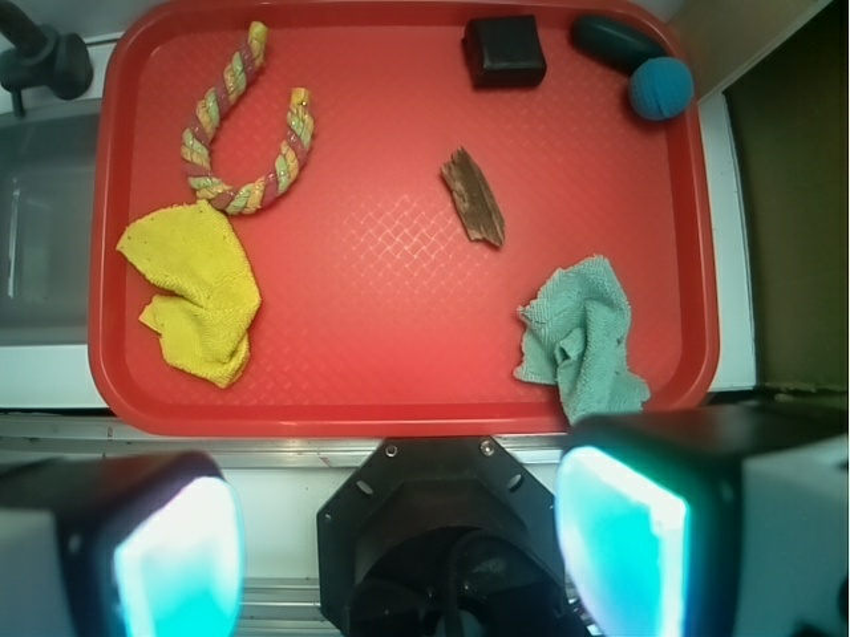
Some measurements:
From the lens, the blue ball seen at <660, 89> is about 27.3 cm away.
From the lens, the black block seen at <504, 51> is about 27.8 cm away.
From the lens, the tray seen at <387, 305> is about 28.4 cm away.
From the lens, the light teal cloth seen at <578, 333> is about 27.7 cm away.
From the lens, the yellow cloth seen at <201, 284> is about 26.9 cm away.
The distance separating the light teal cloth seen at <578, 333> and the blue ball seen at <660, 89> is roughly 17.1 cm.
